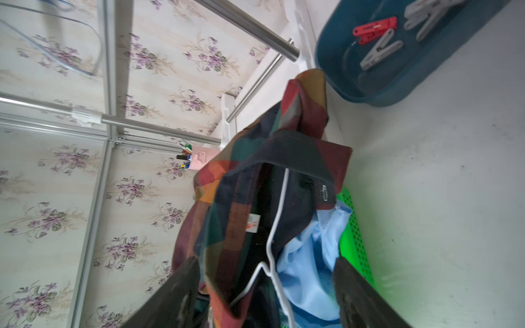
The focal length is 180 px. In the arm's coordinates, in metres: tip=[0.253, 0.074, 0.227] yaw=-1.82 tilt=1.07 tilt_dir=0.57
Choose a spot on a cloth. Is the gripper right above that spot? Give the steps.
Cloth: pixel (310, 253)
Going straight down, the gripper lands at: (413, 229)
Offset right in the picture ≈ -0.074 m
Offset up in the picture ≈ -0.026 m
Picture right, in the arm's axes = (cos(yaw), sin(yaw)) = (cos(-1.82), sin(-1.82)) = (-0.247, -0.969)
Picture up, in the arm's axes = (-sin(yaw), cos(yaw)) = (0.969, -0.247)
Move = offset right * picture right + offset up * picture up = -0.074 * (-0.247, -0.969) + (-0.026) * (0.969, -0.247) = (-0.007, 0.078) m
New position = tip + move = (0.253, 0.074) + (-0.007, 0.078) = (0.246, 0.152) m
Length of the move = sqrt((-0.007)^2 + 0.078^2) = 0.078 m
Lined up (within 0.02 m)? 0.078 >= 0.02, so no
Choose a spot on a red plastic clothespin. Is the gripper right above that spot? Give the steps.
Red plastic clothespin: pixel (370, 31)
Going straight down, the gripper lands at: (413, 229)
Offset right in the picture ≈ -0.016 m
Offset up in the picture ≈ 0.267 m
Picture right, in the arm's axes = (cos(yaw), sin(yaw)) = (cos(-1.82), sin(-1.82)) = (-0.247, -0.969)
Picture up, in the arm's axes = (-sin(yaw), cos(yaw)) = (0.969, -0.247)
Move = offset right * picture right + offset up * picture up = -0.016 * (-0.247, -0.969) + 0.267 * (0.969, -0.247) = (0.263, -0.050) m
New position = tip + move = (0.253, 0.074) + (0.263, -0.050) = (0.516, 0.024) m
Length of the move = sqrt(0.263^2 + (-0.050)^2) = 0.268 m
Lined up (within 0.02 m)? 0.268 >= 0.02, so no
